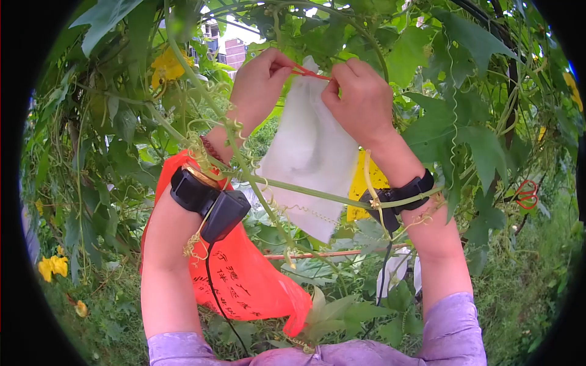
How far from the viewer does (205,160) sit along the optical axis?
14.0 cm

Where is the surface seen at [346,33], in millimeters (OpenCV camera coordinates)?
(68, -243, 240)

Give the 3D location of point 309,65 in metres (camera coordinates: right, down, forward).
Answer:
(0.004, -0.153, 0.220)

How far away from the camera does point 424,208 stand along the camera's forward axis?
203 millimetres

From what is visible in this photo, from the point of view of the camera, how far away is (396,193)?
22.5 centimetres

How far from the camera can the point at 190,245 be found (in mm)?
177

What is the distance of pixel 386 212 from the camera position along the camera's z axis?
228 mm

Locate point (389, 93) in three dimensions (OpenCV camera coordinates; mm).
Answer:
(96, -99, 186)

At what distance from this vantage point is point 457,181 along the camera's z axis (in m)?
0.180

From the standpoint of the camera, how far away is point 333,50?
0.798ft

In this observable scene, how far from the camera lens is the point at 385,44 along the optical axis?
255 millimetres

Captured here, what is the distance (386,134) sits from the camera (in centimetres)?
20.0
